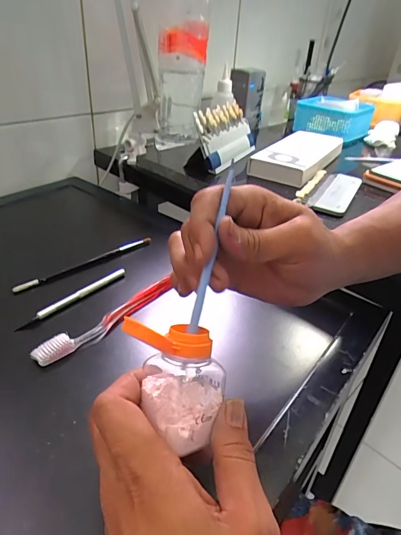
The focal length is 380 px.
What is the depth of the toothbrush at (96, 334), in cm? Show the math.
Opposite edges: (34, 361), (172, 287)
Actual span across the line of sight: about 16.5 cm
Span in the image = sqrt((172 - 34)^2 + (361 - 287)^2) = 157 px
Distance from the camera = focal length * actual span / span in the image = 380 * 16.5 / 157 = 39.9 cm
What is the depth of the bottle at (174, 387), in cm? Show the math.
Opposite edges: (171, 326), (199, 450)
Actual span across the line of sight: about 7.7 cm
Span in the image = sqrt((199 - 171)^2 + (450 - 326)^2) = 127 px
Distance from the camera = focal length * actual span / span in the image = 380 * 7.7 / 127 = 23.0 cm
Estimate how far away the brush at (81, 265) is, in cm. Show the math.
Opposite edges: (12, 291), (150, 240)
Actual span across the line of sight: about 18.8 cm
Span in the image = sqrt((150 - 12)^2 + (291 - 240)^2) = 147 px
Distance from the camera = focal length * actual span / span in the image = 380 * 18.8 / 147 = 48.6 cm
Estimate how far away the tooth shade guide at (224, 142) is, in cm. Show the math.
Opposite edges: (207, 107), (227, 168)
Actual span across the line of sight: about 10.5 cm
Span in the image = sqrt((227 - 207)^2 + (168 - 107)^2) = 64 px
Distance from the camera = focal length * actual span / span in the image = 380 * 10.5 / 64 = 62.3 cm
